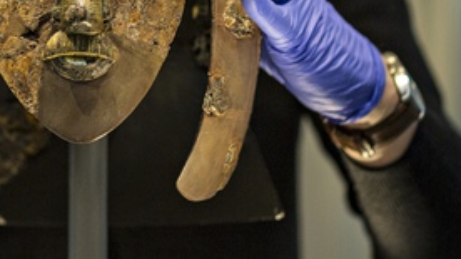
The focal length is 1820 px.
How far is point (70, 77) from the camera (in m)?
1.091
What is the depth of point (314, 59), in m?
1.197
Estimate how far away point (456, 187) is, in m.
1.308
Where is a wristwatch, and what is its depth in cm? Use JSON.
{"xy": [388, 124], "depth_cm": 127.3}
